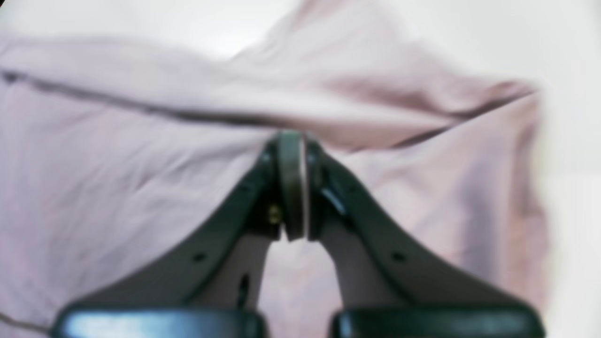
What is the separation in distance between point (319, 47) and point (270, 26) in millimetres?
58

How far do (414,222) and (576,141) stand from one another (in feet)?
0.41

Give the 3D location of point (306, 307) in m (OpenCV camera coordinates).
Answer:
(0.004, 0.095, 0.177)

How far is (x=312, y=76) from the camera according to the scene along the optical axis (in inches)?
8.67

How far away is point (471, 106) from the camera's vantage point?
19.0 cm

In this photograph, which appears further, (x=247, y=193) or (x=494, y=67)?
(x=494, y=67)

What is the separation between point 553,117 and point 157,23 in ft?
1.20

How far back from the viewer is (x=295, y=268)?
181 mm

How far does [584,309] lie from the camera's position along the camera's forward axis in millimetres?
147

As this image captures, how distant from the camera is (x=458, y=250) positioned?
0.16m

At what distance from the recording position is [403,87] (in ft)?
0.66

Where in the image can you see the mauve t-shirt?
(118, 164)

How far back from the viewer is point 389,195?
0.17 meters

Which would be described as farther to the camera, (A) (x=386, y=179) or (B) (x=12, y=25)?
(B) (x=12, y=25)

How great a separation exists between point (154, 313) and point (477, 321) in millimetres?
47

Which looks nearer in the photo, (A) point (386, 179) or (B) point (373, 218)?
(B) point (373, 218)

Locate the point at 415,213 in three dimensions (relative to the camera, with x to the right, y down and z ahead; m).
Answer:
(0.075, 0.029, 0.170)

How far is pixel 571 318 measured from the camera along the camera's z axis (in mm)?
147
